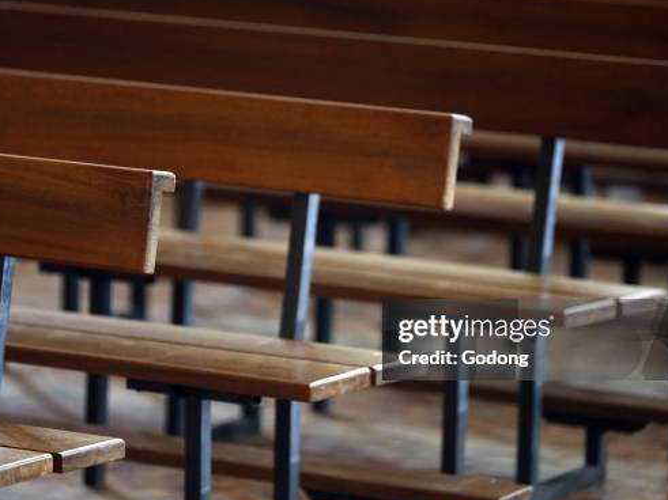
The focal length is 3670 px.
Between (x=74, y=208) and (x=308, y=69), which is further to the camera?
(x=308, y=69)

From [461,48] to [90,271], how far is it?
1.28 metres

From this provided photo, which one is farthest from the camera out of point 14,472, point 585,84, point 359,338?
point 359,338

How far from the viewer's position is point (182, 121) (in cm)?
805

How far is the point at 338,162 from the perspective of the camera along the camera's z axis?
7672 mm

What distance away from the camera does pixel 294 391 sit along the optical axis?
6808 millimetres

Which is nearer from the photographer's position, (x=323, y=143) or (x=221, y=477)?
(x=323, y=143)

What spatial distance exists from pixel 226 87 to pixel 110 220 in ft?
10.3

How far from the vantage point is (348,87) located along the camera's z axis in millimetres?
9196

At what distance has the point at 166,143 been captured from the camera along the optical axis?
8.11 metres

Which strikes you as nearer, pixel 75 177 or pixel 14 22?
pixel 75 177

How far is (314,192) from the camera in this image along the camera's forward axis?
7.70m

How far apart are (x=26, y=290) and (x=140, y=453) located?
17.7ft

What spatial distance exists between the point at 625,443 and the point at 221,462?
6.87 feet

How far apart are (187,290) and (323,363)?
2422 mm

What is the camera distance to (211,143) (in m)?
7.98

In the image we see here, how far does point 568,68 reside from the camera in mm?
8590

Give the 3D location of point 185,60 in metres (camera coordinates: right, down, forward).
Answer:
(-0.39, -0.50, 9.68)

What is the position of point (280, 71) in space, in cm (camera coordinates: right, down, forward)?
(-14, -46, 936)

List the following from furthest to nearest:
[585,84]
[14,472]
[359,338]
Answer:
[359,338], [585,84], [14,472]

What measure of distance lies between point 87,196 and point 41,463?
25.4 inches

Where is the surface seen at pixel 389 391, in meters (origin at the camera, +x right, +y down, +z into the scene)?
(0.17, 0.43, 11.19)

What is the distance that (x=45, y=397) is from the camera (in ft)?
35.0
